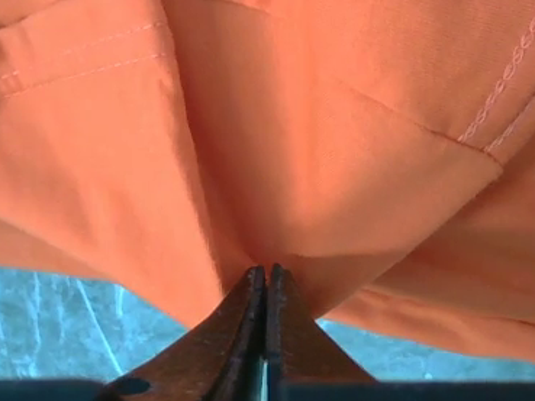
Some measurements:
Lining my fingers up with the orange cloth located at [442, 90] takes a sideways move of 4 centimetres right.
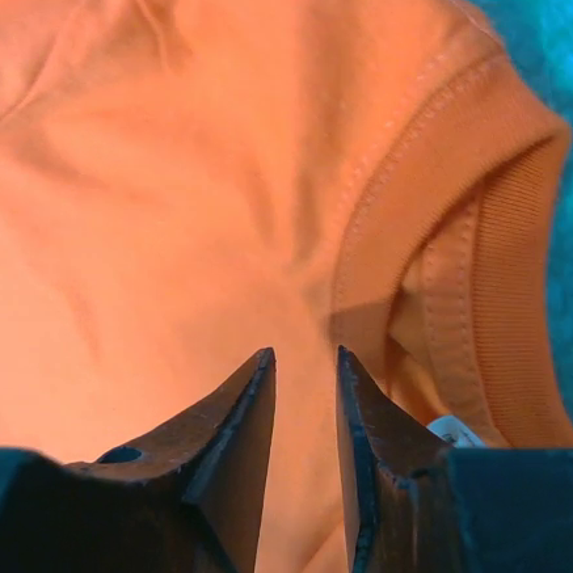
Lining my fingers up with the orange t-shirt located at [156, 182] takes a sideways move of 5 centimetres left.
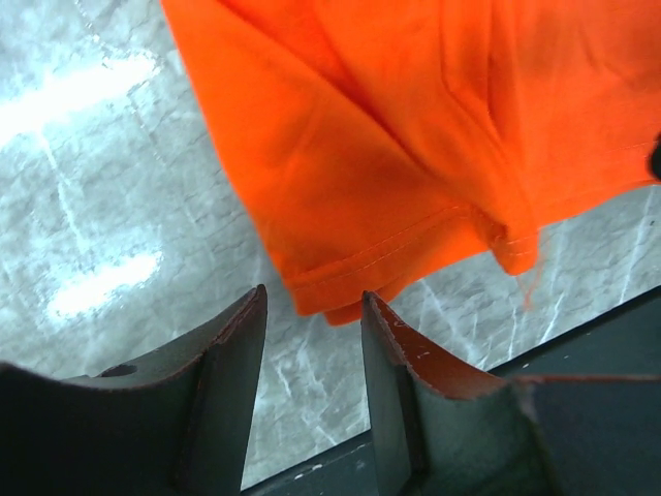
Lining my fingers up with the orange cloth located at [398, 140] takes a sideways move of 3 centimetres right.
